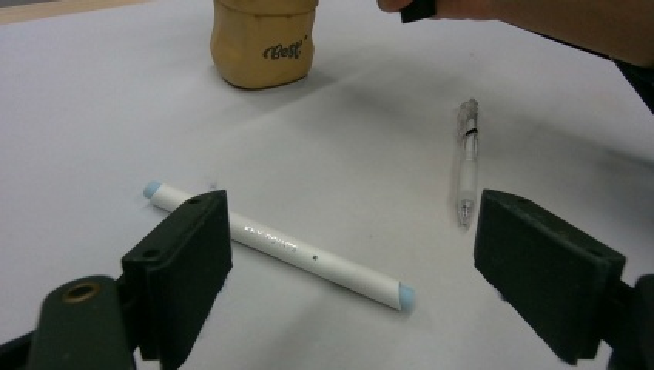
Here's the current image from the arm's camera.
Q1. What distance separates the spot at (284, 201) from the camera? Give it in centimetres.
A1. Along the camera's viewing axis, the spot at (284, 201) is 19.6 centimetres out.

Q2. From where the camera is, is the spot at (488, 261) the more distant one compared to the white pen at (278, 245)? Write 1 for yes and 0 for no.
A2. 0

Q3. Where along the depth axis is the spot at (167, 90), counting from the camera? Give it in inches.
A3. The spot at (167, 90) sits 10.1 inches from the camera.

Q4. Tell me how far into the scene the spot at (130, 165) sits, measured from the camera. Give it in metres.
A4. In this image, the depth of the spot at (130, 165) is roughly 0.198 metres.

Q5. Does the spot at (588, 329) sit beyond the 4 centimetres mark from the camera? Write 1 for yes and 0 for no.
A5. 1

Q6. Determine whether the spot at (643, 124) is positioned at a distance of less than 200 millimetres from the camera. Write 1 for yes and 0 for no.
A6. 0

